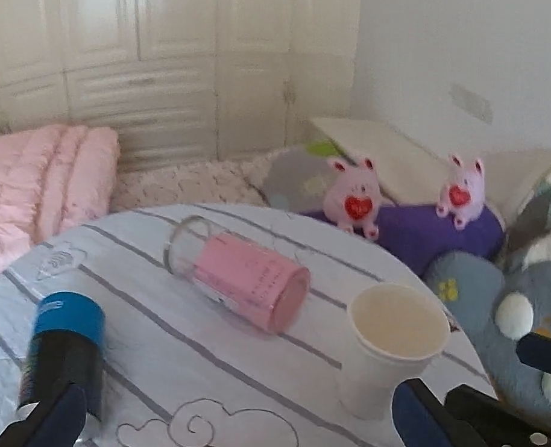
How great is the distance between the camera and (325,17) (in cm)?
178.7

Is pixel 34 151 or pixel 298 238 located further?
pixel 34 151

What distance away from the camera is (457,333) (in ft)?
1.122

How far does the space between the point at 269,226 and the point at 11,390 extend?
350mm

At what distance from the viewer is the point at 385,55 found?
169.0 cm

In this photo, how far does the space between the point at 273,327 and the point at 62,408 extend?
0.797 feet

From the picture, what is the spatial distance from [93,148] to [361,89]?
1.423 m

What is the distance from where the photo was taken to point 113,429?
0.747ft

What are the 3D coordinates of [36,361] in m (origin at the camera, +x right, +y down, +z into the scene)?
(-0.166, 0.092, 0.206)

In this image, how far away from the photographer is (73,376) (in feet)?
0.680

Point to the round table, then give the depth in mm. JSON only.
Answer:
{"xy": [185, 373], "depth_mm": 281}

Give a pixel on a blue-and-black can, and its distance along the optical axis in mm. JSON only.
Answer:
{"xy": [64, 355], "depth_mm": 217}

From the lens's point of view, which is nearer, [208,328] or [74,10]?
[208,328]

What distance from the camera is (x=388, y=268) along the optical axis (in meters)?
0.421

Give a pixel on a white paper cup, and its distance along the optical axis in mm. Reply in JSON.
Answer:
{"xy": [390, 349], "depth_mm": 213}

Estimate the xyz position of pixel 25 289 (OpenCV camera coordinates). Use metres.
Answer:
(-0.274, 0.065, 0.337)

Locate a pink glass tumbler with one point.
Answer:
(239, 280)

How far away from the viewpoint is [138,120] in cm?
181.7

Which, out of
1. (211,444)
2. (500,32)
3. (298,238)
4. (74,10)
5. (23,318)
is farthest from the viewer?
(74,10)

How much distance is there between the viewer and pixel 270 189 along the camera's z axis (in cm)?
133.7

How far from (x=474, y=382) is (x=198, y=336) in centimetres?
26.4
